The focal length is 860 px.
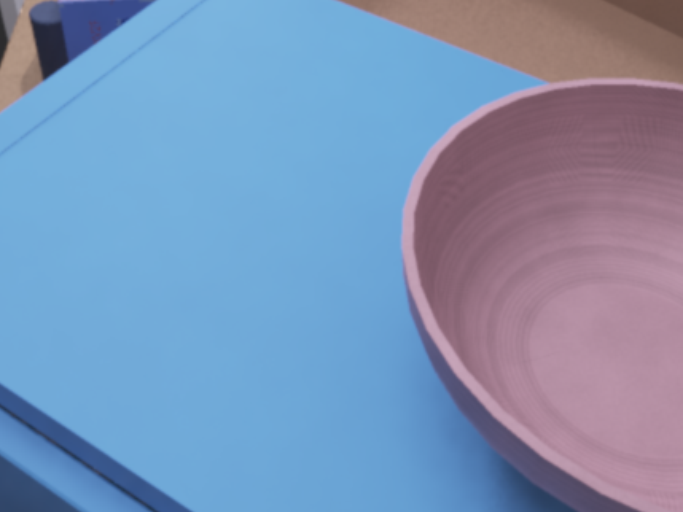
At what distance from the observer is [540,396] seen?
26.4 cm

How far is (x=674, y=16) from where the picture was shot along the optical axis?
799 mm

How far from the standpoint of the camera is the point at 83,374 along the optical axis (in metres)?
0.259

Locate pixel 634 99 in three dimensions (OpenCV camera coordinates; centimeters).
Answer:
(9.6, -5.2, 29.2)

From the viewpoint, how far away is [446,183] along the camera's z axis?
0.271 meters

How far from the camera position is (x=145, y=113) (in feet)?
1.117

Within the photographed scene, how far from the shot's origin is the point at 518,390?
10.38 inches

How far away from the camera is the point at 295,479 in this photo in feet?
0.797

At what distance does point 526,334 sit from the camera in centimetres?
27.9

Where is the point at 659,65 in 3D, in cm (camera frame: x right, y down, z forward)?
(27.6, -16.6, 77.4)

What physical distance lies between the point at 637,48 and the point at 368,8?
24.2 cm

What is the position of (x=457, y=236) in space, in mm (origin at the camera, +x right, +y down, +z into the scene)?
(37, -6, 279)

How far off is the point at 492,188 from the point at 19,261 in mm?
161

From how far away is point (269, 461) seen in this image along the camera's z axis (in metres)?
0.246
